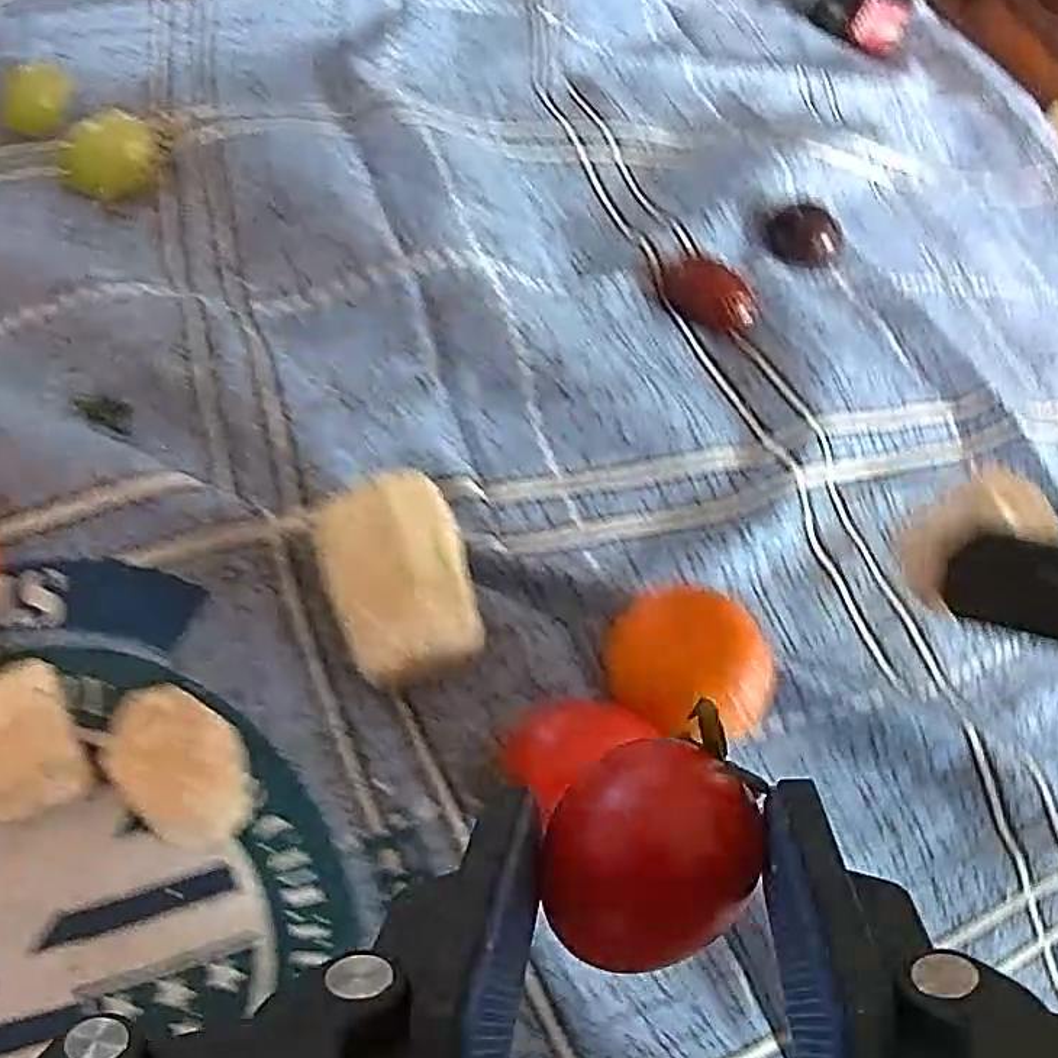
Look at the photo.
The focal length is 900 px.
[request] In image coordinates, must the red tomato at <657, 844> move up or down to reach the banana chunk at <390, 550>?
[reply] Up.
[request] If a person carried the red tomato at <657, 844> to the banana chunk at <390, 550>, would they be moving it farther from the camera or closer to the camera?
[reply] Farther.
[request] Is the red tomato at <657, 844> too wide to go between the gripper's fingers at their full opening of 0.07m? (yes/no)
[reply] No.
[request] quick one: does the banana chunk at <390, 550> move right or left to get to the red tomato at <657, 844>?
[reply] Right.
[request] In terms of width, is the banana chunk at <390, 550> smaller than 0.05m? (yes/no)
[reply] Yes.
